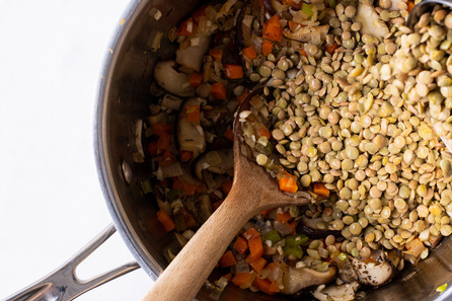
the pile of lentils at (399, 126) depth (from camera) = 12.7 in
